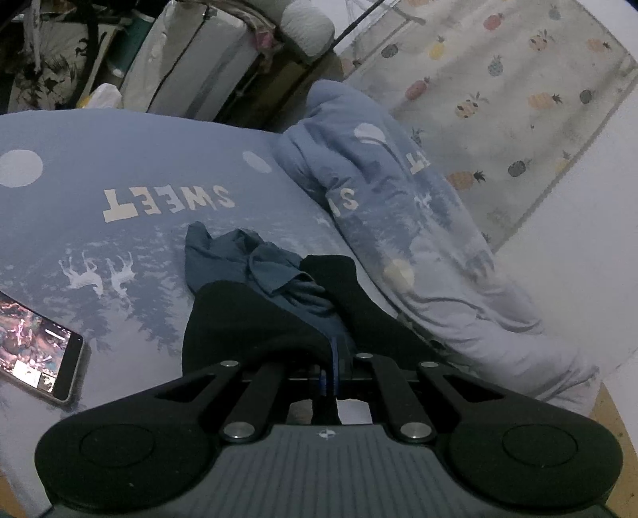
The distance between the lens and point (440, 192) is 86.0 cm.
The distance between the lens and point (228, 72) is 87.3 cm.
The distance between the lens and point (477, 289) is 86.0 cm.
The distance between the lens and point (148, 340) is 26.1 cm.
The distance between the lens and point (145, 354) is 24.9 cm.
